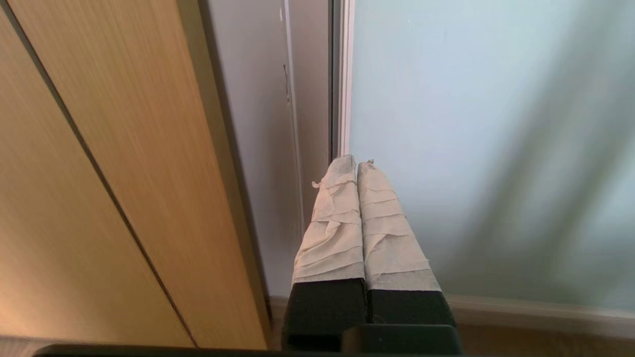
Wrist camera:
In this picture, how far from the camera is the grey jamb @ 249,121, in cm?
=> 54.3
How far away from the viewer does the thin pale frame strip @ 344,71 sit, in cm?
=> 47.9
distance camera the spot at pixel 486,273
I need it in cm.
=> 77.7
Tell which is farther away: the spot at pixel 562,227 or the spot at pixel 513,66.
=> spot at pixel 562,227
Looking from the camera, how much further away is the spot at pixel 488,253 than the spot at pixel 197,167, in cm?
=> 24.3
